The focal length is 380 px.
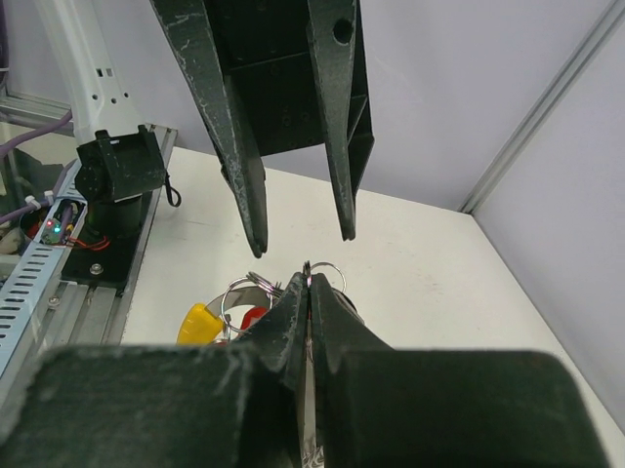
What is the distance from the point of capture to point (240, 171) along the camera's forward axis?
15.1 cm

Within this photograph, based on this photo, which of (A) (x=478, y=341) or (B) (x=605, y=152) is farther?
(B) (x=605, y=152)

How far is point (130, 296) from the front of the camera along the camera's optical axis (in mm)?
450

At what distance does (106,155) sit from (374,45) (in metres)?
0.519

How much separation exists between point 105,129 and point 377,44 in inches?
20.04

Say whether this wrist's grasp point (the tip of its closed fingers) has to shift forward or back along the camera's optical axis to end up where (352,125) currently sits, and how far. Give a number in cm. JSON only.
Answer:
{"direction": "forward", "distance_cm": 2.5}

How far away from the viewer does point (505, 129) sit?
86.0cm

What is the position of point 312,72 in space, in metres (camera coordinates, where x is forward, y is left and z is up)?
(0.183, 0.001, 0.079)

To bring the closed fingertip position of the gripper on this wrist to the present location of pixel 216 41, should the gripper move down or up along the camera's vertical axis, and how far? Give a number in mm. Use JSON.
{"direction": "up", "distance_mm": 98}

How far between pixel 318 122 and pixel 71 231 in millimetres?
438

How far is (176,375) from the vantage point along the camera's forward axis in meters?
0.033

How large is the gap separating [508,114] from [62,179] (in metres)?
0.870

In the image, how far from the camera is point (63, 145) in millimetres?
642

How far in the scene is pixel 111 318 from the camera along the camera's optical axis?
1.390ft

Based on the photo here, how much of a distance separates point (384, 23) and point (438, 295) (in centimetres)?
49.2

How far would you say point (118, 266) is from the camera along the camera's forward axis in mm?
468

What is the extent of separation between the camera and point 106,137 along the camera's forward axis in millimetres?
404

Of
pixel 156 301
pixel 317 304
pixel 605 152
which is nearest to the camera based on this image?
pixel 317 304

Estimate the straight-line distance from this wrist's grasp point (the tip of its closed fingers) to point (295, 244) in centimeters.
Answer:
47.5

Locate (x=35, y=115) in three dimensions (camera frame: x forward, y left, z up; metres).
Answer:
(0.638, 0.472, 0.206)

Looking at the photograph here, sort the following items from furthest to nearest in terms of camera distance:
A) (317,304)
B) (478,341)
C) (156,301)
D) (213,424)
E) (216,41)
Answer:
(478,341) > (156,301) > (216,41) > (317,304) > (213,424)

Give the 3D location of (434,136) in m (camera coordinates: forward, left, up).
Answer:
(0.845, -0.268, 0.225)

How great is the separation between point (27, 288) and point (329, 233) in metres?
0.436

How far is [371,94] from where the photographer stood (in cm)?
76.1

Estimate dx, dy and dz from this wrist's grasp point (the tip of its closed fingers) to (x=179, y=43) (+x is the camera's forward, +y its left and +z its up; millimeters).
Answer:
(1, 52, 95)

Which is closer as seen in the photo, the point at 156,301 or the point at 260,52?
the point at 260,52

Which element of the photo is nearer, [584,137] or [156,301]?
[156,301]
